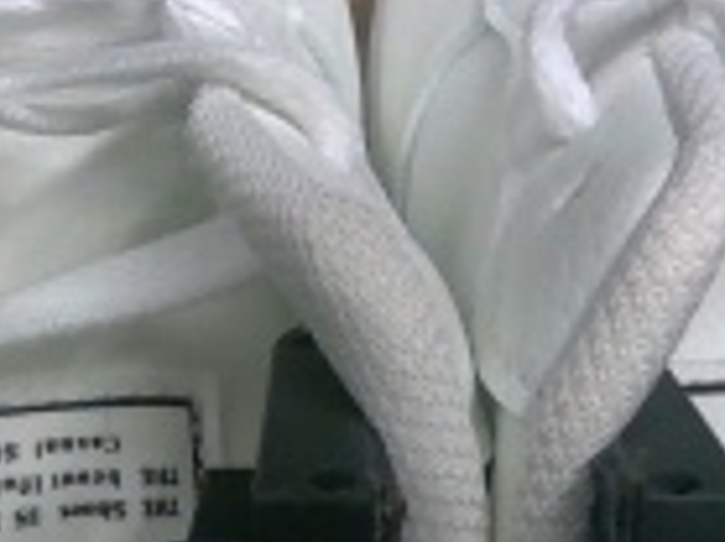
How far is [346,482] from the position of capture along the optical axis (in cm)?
8.3

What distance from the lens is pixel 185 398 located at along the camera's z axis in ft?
0.43

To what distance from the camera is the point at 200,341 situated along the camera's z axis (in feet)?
0.44

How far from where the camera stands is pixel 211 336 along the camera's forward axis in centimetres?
13.4

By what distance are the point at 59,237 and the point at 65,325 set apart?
0.69 inches

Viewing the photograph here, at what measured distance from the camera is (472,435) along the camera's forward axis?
0.09 m

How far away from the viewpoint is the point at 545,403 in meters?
0.09

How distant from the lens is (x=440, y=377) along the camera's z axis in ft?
0.30

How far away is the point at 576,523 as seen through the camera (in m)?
0.09

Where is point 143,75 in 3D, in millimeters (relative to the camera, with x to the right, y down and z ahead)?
(-27, -24, 142)

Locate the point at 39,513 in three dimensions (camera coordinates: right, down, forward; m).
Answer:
(-0.036, 0.027, 0.122)

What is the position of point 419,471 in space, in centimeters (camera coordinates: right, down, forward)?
(0.5, 1.6, 8.9)

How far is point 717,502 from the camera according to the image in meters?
0.08
